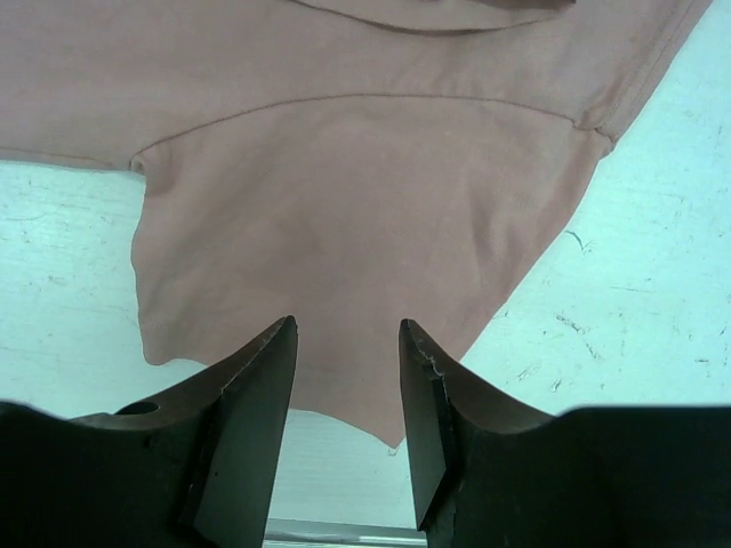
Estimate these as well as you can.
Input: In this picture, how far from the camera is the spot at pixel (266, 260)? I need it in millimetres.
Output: 215 mm
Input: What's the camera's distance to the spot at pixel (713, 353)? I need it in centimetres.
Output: 24.6 cm
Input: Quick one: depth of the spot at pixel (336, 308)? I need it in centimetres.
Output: 22.4 cm
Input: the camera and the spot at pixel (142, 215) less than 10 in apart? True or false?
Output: True
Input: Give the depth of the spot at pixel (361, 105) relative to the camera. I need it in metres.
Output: 0.197 m
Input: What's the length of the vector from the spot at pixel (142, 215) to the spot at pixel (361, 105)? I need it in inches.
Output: 4.4 in
